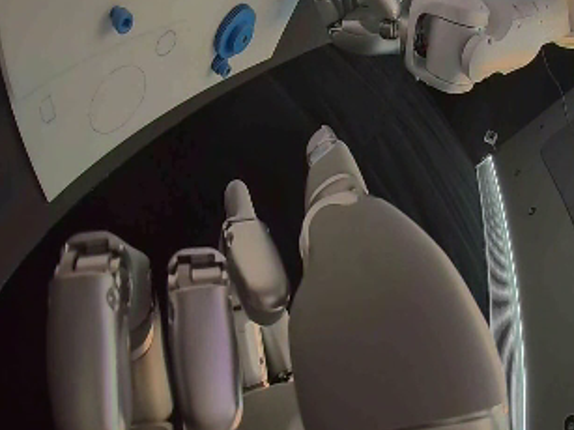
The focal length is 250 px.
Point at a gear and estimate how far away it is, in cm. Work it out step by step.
Pixel: (234, 30)
Opposite edges: (212, 67), (251, 8)
Apparent span = sqrt((251 - 212)^2 + (67 - 8)^2) = 71 px
Actual span: about 7.7 cm
Depth = focal length * actual span / apparent span = 250 * 7.7 / 71 = 27.1 cm
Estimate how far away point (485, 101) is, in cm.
207.7
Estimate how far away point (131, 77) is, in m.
0.18
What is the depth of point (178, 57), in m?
0.22
